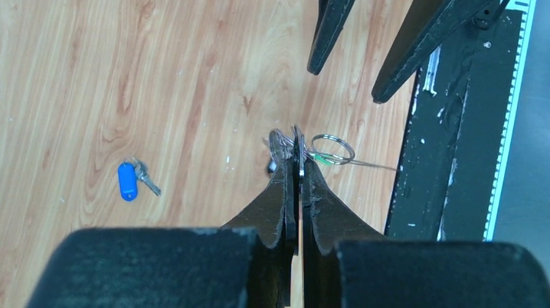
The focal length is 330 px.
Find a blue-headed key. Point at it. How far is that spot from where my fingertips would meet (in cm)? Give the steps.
Where the fingertips would meet: pixel (298, 166), depth ≈ 14.9 cm
Blue-headed key: pixel (127, 177), depth ≈ 41.4 cm
Forward = object depth - fingertip depth = 41.4 - 14.9 = 26.5 cm
Right of the fingertips ≈ -21.8 cm
Down from the fingertips ≈ 4.6 cm
Straight-line distance = √(forward² + right² + down²) = √(26.5² + (-21.8)² + 4.6²) = 34.6 cm
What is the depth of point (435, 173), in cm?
41.5
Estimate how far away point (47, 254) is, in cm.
41.7
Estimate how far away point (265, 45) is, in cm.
42.9
